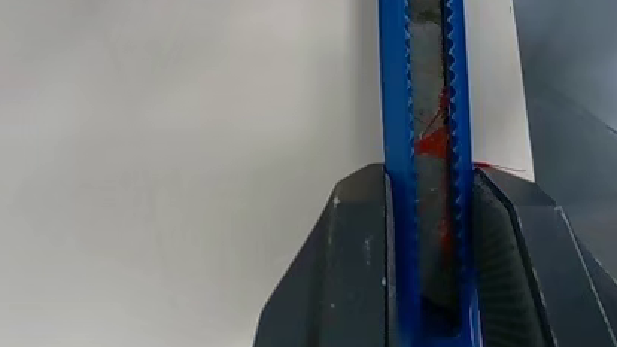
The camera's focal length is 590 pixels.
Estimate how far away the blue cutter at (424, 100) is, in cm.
9.5
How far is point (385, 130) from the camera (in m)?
0.10
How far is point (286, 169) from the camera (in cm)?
10.8
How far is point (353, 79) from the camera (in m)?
0.11
